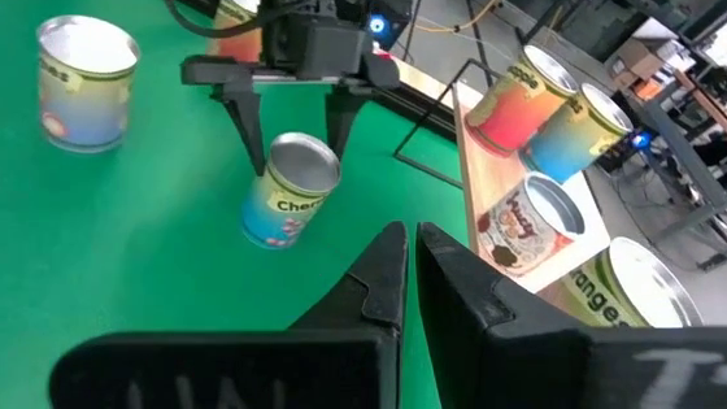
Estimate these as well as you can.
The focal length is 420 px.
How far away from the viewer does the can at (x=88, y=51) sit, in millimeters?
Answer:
334 millimeters
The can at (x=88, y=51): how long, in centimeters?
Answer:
11.6 centimeters
